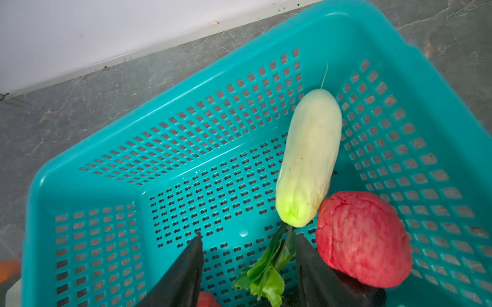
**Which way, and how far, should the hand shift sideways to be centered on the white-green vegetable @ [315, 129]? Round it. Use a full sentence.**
Taken left-right from the claw, the white-green vegetable is located 0.06 metres right.

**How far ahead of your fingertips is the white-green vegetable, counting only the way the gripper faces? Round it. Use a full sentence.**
To be level with the white-green vegetable, the gripper must still advance 0.09 metres.

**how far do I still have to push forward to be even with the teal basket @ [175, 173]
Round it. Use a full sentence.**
To be level with the teal basket, the gripper must still advance 0.14 metres.

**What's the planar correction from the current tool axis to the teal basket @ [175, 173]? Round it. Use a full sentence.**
The sideways and vertical offset from the gripper's axis to the teal basket @ [175, 173] is 0.10 metres left and 0.05 metres down.

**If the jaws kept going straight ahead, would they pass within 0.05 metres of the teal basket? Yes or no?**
no

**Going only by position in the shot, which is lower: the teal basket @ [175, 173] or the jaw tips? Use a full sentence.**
In the shot, the jaw tips appear lower than the teal basket @ [175, 173].

